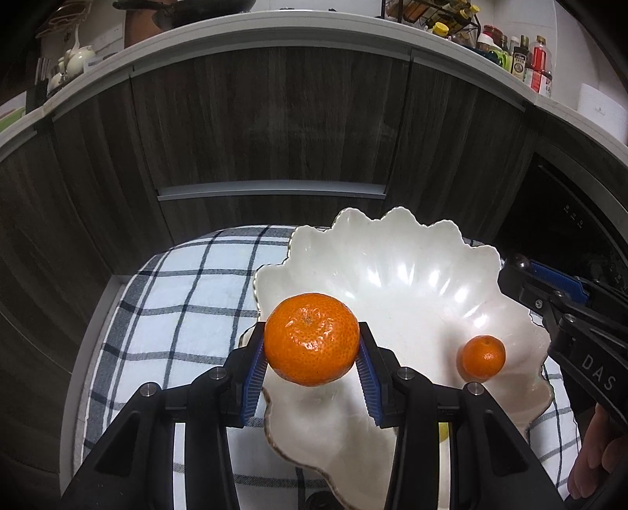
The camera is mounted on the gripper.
From the point at x=132, y=241, how far is the big mandarin at pixel x=312, y=339? (Unit: inches)
approximately 31 inches

Distance between the bowl at pixel x=393, y=275 and the point at x=442, y=309 please
(Unit: inches)
approximately 3 inches

What depth would a depth sensor at the camera report for the big mandarin at pixel x=312, y=339? (Unit: inches)
approximately 4 inches

Which of the bowl at pixel x=393, y=275 and the point at x=212, y=202 is at the greater distance from the camera?
the point at x=212, y=202

depth of the point at x=260, y=104
(Unit: inches)
approximately 15 inches

is the camera less than 28 inches away from the point at x=416, y=137
Reply YES or NO.
YES

Give me the depth of the point at x=132, y=241. (Unit: inches)
approximately 24 inches

